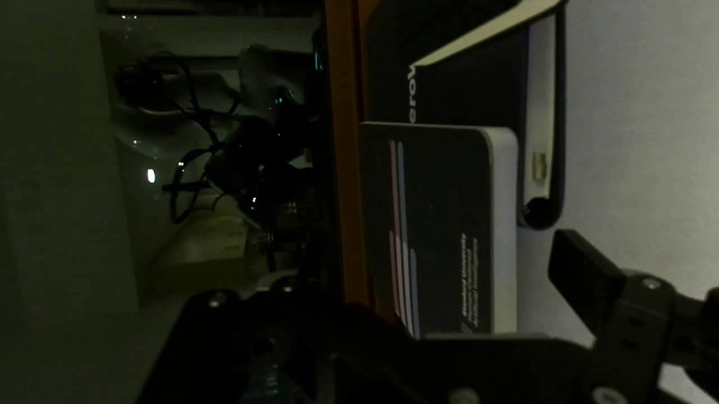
The surface at (228, 268) and the surface at (406, 117): which one is nearer to the camera? Use a full sentence.
Of the surface at (228, 268) and the surface at (406, 117), nearest the camera position is the surface at (406, 117).
Estimate how far from the lens the surface at (109, 156) is. Roughly is fine. Use a full sentence.
Along the camera's viewing axis, the surface at (109, 156) is 364 cm out.
Who's farther from the camera here, the surface at (50, 163) or the surface at (408, 258)? Use a full sentence.
Between the surface at (408, 258) and the surface at (50, 163), the one that lies farther from the camera is the surface at (50, 163).
Verify: the surface at (87, 192) has smaller depth from the camera than the surface at (182, 288). Write 1 for yes and 0 for no.
1
What's the distance between the surface at (228, 268) and the surface at (109, 156)? Roughly is fine. Use a full sentence.
The distance of the surface at (228, 268) from the surface at (109, 156) is about 173 cm.
